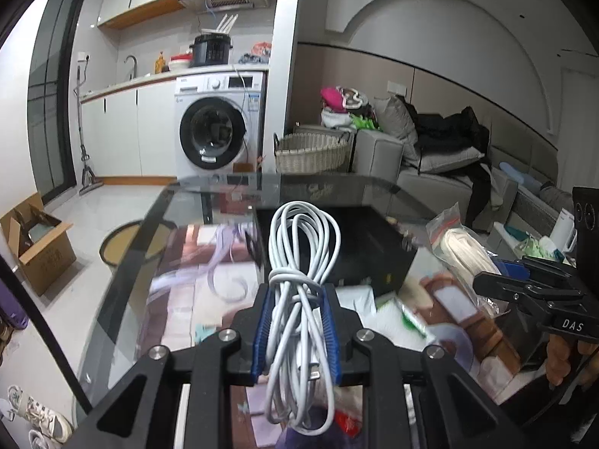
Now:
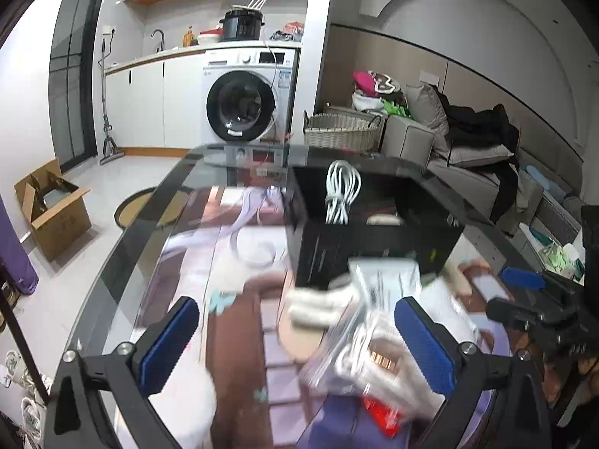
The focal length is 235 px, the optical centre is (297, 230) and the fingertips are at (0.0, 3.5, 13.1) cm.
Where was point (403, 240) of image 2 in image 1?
[357, 269]
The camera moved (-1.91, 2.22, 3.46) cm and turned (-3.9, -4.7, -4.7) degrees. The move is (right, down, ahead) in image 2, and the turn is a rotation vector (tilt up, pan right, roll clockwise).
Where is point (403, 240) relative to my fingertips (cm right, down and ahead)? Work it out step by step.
In image 1: (357, 269)
Lens distortion: too large to triangulate
Estimated depth: about 19.8 cm
Right of the camera: about 9.7 cm
Down from the camera: about 0.9 cm
Offset = (right, down, depth) - fingertips = (9.7, 0.9, 19.8) - (0.0, 3.5, 13.1) = (9.7, -2.6, 6.7) cm
Between the fingers? no
